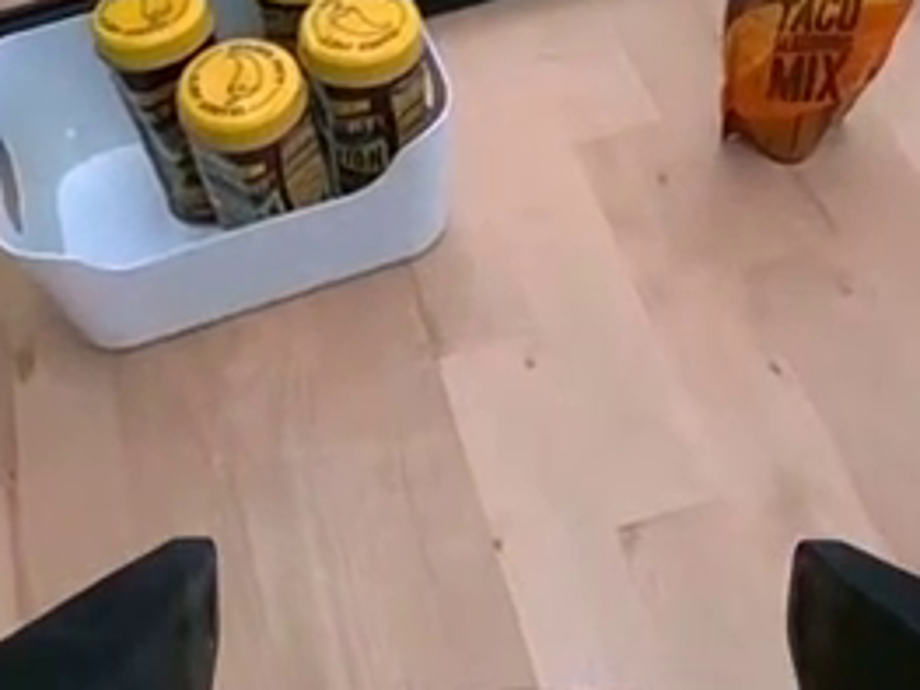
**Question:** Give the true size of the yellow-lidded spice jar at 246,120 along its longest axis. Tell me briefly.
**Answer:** Estimated 2.7 inches.

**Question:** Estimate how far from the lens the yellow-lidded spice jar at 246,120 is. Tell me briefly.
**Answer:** 16.9 inches.

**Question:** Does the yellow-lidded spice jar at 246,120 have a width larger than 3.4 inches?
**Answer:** No.

